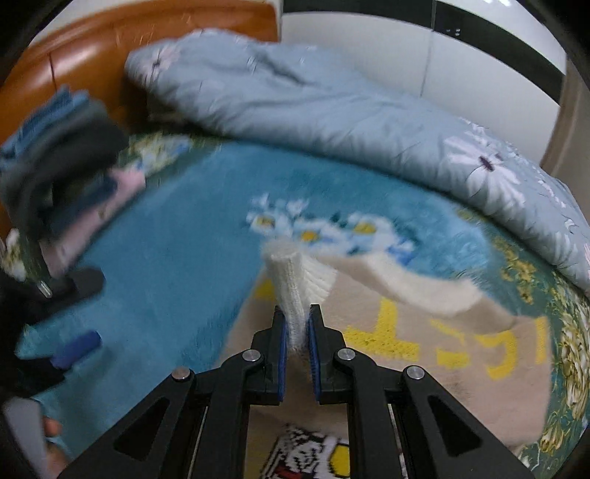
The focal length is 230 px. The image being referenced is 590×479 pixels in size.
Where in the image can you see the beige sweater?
[424, 354]

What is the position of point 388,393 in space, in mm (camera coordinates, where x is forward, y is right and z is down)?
(62, 33, 49)

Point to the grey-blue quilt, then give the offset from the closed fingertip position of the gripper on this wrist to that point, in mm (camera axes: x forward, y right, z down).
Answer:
(332,107), offset (335, 95, -394)

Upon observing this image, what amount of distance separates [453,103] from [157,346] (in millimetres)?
1764

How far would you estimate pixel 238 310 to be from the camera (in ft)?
0.72

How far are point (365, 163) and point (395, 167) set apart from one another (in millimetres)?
59

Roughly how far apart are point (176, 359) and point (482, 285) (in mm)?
381

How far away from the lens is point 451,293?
0.20 metres

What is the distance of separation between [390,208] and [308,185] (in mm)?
137

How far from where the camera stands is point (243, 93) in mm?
476

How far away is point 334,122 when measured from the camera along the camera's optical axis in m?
0.40

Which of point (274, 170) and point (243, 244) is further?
point (274, 170)

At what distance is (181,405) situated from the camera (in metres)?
0.05

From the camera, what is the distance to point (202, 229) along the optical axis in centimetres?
29.3

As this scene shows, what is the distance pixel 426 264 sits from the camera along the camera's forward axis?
255 mm

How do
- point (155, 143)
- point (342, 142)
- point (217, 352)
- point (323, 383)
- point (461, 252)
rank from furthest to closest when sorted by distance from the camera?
point (155, 143) > point (342, 142) > point (461, 252) > point (217, 352) > point (323, 383)

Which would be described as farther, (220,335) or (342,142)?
(342,142)

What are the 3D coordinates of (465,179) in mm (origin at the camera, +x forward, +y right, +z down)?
(305, 311, -134)

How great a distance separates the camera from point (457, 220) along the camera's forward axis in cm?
31.0
